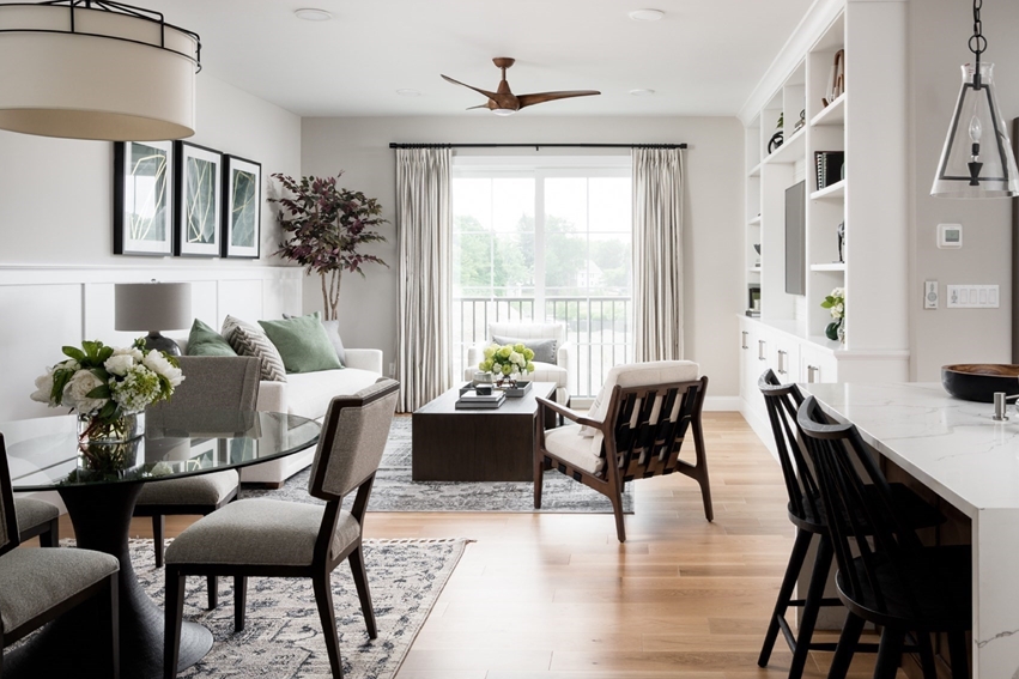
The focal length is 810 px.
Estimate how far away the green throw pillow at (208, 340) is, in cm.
470.7
